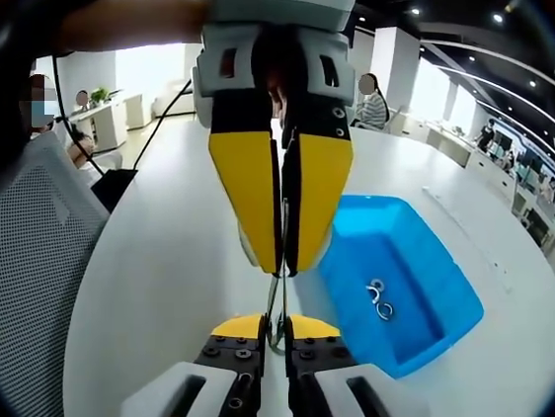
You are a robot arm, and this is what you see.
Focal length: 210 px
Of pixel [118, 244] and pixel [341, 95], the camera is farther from pixel [118, 244].
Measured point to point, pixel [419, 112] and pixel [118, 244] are 5213mm apart.
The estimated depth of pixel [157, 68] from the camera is 2916mm.
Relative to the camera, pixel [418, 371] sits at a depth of 103mm.
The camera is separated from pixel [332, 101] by 75mm.
